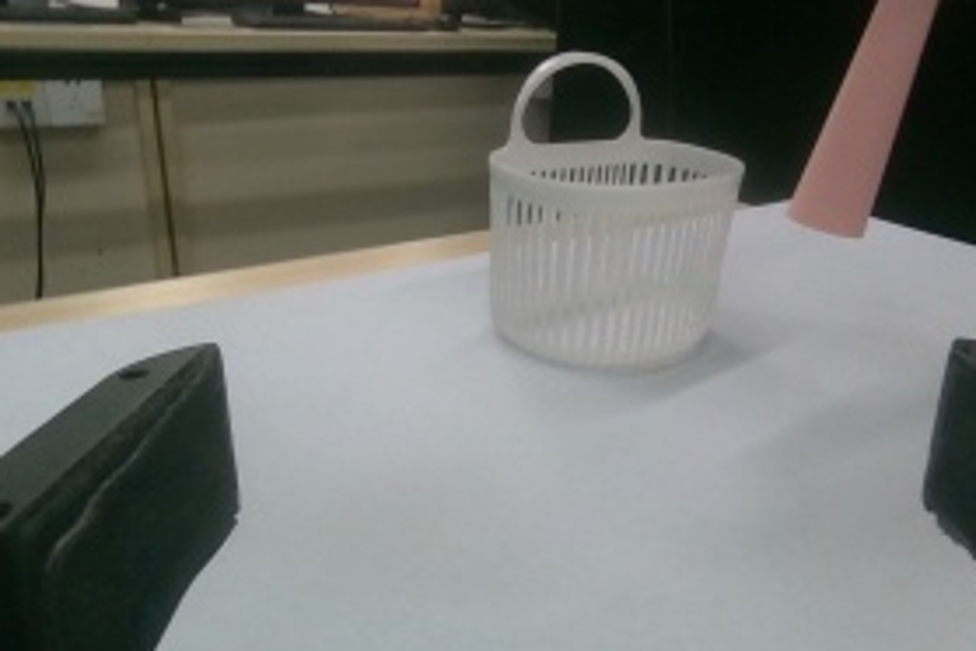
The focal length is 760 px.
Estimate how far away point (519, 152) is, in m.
0.389
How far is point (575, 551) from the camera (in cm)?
25.5
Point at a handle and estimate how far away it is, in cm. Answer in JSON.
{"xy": [571, 57], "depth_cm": 39.1}
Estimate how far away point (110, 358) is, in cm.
35.6
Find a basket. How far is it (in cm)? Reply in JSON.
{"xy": [610, 211], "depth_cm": 33.5}
